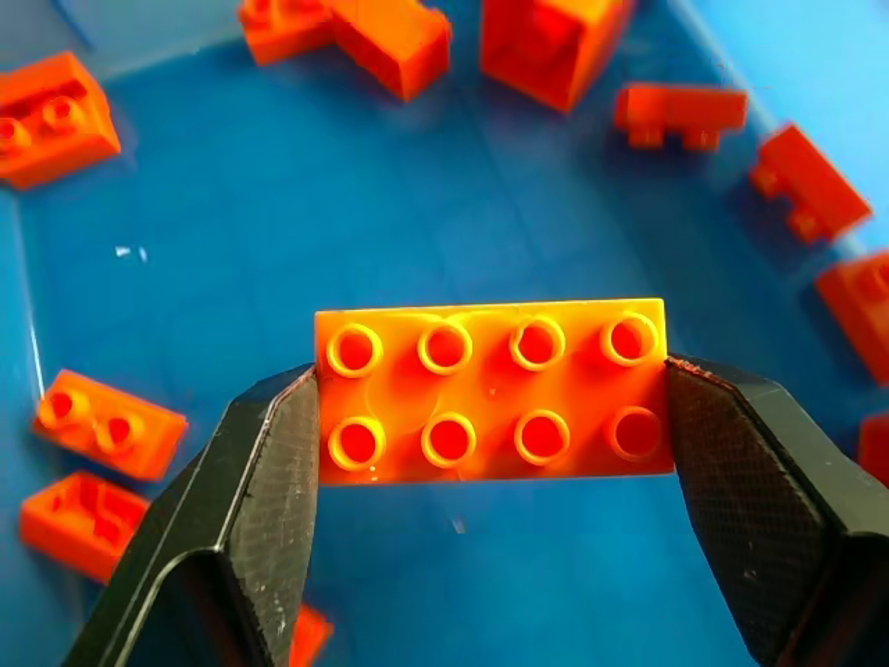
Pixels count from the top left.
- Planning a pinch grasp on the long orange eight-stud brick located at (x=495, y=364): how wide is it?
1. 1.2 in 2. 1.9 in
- 1
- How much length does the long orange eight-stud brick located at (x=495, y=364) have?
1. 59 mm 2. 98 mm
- 1
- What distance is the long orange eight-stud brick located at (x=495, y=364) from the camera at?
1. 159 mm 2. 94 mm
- 2
